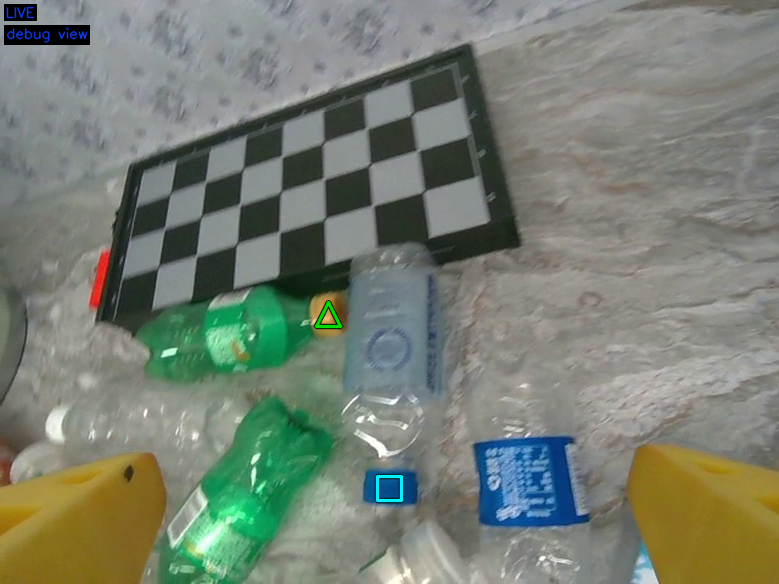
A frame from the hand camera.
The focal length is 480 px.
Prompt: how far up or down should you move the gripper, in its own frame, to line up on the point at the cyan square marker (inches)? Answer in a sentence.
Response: Go 5.7 inches down.

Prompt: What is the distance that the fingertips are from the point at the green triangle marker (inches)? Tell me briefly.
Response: About 9.4 inches.

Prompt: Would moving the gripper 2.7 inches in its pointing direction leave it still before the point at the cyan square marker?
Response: Yes.

